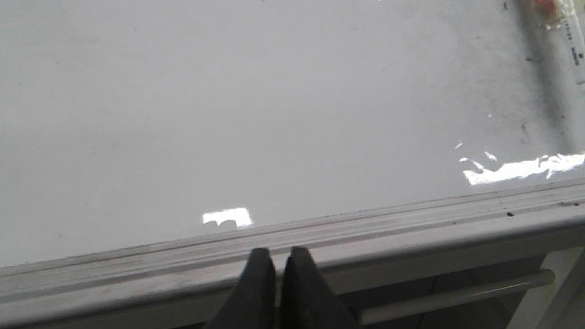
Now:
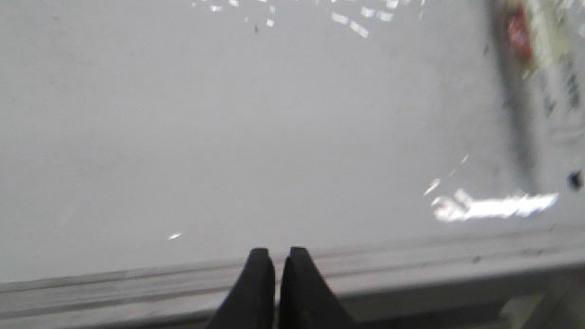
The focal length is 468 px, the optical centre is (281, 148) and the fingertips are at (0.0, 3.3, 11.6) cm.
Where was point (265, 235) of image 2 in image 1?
[287, 203]
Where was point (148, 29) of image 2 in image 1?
[153, 7]
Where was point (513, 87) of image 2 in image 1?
[536, 39]
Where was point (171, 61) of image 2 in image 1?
[178, 37]
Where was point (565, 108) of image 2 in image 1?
out of view
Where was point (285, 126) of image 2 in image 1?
[299, 96]
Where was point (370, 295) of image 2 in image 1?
[402, 255]
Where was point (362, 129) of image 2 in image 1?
[379, 94]
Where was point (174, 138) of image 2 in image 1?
[187, 113]
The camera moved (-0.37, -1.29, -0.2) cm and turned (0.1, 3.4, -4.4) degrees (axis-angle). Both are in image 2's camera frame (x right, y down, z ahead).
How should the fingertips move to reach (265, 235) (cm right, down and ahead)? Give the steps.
In image 1: (287, 203)
Lens distortion: small
With the camera's turn undone = (287, 203) rotated by (-0.1, -3.4, 4.4) degrees = (255, 203)
Parallax in y = 203 - 235 = -32 px
Pixels from centre = 203 - 148 = 55 px
Depth = (focal length * move down - pixels from centre * move ahead) / parallax = (468 * (-1.29) - 55 * (-0.2)) / (-32) = (-603.72 - (-11)) / (-32) = -592.72 / (-32) = 18.5 cm
Right of the camera = (x - centre x) * depth / focal length = (265 - 281) * 18.5 / 468 = -0.6 cm
Down from the camera = (y - centre y) * depth / focal length = (235 - 148) * 18.5 / 468 = 3.4 cm
From the fingertips = (right, down, depth) - fingertips = (-0.6, 3.4, 18.5) - (0.0, 3.3, 11.6) = (-0.6, 0.1, 6.9) cm
Between the fingers? no
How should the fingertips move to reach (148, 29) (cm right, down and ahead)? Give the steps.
In image 1: (153, 7)
Lens distortion: small
With the camera's turn undone = (153, 7) rotated by (-0.1, -3.4, 4.4) degrees = (134, -5)
Parallax in y = -5 - 29 = -34 px
Pixels from centre = -5 - 148 = -153 px
Depth = (focal length * move down - pixels from centre * move ahead) / parallax = (468 * (-1.29) - (-153) * (-0.2)) / (-34) = (-603.72 - 30.6) / (-34) = -634.32 / (-34) = 18.7 cm
Right of the camera = (x - centre x) * depth / focal length = (148 - 281) * 18.7 / 468 = -5.3 cm
Down from the camera = (y - centre y) * depth / focal length = (29 - 148) * 18.7 / 468 = -4.8 cm
From the fingertips = (right, down, depth) - fingertips = (-5.3, -4.8, 18.7) - (0.0, 3.3, 11.6) = (-5.3, -8.1, 7.1) cm
Between the fingers? no
